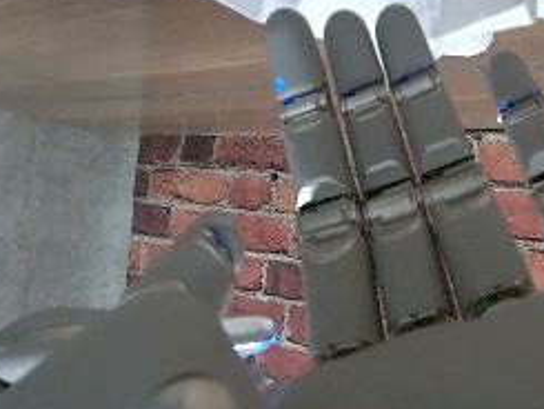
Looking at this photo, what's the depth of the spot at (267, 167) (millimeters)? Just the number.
899
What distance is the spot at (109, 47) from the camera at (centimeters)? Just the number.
51.0
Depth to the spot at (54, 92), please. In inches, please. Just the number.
29.6
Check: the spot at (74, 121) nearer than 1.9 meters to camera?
Yes.
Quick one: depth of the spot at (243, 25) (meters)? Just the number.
0.399
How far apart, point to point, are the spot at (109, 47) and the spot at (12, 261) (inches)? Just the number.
25.1
